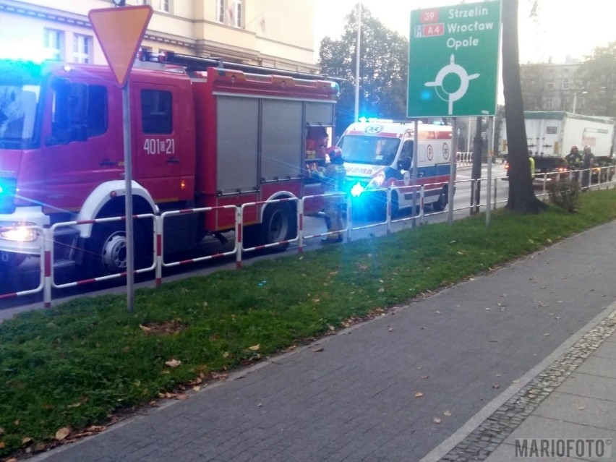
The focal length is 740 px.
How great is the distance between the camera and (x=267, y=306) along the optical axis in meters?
8.49

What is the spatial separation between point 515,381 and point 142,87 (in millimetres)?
6953

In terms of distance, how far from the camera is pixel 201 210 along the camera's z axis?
424 inches

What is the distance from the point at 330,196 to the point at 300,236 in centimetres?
156

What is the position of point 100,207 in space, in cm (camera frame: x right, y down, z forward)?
(-279, -31, 998)

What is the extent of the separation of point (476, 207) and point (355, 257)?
8539 millimetres

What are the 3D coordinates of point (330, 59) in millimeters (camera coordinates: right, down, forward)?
(1651, -12421, 53906)

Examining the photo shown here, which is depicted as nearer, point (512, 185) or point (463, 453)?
point (463, 453)

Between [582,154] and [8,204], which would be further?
[582,154]

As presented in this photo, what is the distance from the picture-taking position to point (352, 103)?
165 feet

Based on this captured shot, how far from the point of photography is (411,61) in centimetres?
1580

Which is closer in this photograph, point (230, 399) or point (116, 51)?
point (230, 399)

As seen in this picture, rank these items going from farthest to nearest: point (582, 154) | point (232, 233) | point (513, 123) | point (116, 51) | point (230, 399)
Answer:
1. point (582, 154)
2. point (513, 123)
3. point (232, 233)
4. point (116, 51)
5. point (230, 399)

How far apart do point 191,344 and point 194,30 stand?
32394mm

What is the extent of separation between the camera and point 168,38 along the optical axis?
34875 millimetres

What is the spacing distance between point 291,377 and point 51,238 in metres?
3.68

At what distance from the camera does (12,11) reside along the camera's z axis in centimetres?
2792

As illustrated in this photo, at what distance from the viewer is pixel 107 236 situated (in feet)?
33.1

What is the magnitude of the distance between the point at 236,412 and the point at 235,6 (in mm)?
37018

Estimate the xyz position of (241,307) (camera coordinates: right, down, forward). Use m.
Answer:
(-0.75, 0.87, 8.41)

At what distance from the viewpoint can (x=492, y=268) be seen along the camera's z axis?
12000 mm

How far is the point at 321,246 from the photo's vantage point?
13555 millimetres

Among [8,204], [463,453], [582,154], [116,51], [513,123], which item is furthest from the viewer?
[582,154]
